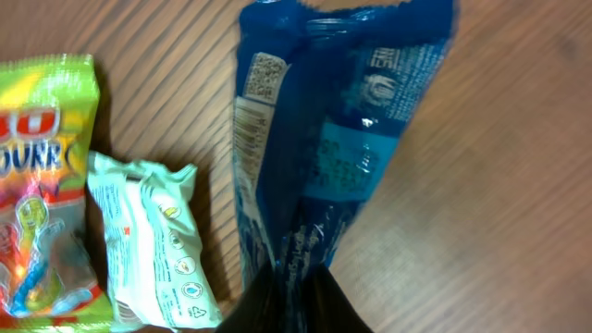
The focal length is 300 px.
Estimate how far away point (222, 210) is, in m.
0.209
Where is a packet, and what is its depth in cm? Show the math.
Position in the image: (159, 291)
Edge pixels: (107, 247), (196, 232)
Size in the image = sqrt((196 - 107)^2 + (247 - 232)^2) = 90 px
Actual size ≈ 5.7 cm
Distance from the camera = focal length * actual size / size in the image = 300 * 5.7 / 90 = 19.0 cm
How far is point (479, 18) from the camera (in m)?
0.186
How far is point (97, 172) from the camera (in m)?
0.180
